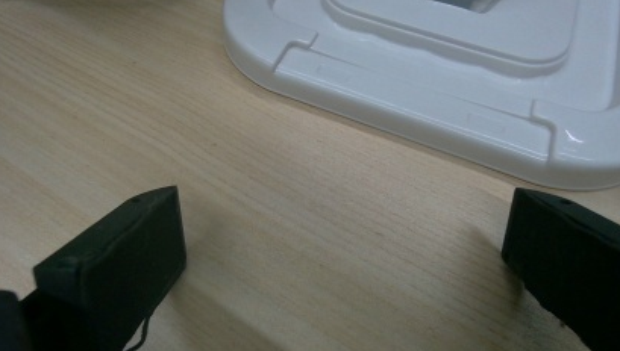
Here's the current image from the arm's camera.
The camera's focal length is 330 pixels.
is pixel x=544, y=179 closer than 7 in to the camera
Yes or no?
yes
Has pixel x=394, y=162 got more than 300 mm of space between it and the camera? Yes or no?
no
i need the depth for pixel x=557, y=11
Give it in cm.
About 12.7 cm from the camera.
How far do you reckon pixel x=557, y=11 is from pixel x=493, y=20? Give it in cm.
That's roughly 2.7 cm.
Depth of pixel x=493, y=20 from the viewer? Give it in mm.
Depth: 125 mm.
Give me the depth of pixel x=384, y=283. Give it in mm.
That's 94 mm.
